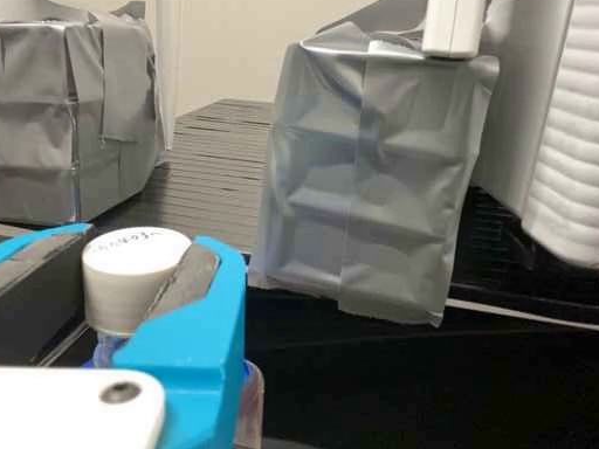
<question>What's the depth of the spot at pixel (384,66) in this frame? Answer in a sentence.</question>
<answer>It's about 0.202 m away.</answer>
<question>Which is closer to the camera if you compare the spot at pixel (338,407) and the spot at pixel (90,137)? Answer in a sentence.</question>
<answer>That's the spot at pixel (90,137).</answer>
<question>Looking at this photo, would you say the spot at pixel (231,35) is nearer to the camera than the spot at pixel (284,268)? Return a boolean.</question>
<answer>false</answer>
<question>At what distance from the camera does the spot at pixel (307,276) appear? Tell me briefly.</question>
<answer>Estimated at 0.248 m.</answer>
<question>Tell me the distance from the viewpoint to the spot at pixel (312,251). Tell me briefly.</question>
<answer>0.242 m, roughly.</answer>
